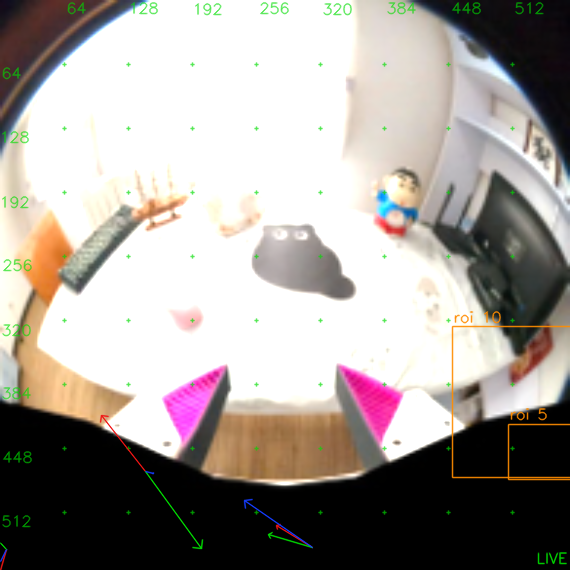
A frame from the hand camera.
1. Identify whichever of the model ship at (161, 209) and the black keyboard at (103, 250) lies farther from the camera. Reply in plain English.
Checking the model ship at (161, 209) against the black keyboard at (103, 250), the farther from the camera turns out to be the model ship.
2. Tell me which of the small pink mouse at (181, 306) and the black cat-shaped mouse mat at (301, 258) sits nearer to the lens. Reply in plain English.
Of the small pink mouse at (181, 306) and the black cat-shaped mouse mat at (301, 258), the one in front from the camera's view is the small pink mouse.
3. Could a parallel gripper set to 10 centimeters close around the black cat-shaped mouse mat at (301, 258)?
No.
